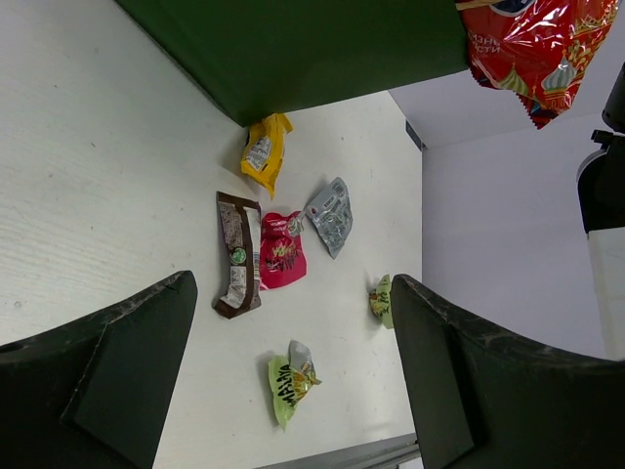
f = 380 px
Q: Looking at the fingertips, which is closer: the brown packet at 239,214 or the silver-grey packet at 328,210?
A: Go with the brown packet.
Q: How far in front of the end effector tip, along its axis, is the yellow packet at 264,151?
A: 26.0cm in the pointing direction.
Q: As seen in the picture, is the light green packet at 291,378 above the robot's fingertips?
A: Nope.
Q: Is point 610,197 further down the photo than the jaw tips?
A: Nope.
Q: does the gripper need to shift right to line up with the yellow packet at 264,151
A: Nope.
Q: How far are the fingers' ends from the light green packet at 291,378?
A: roughly 33.2cm
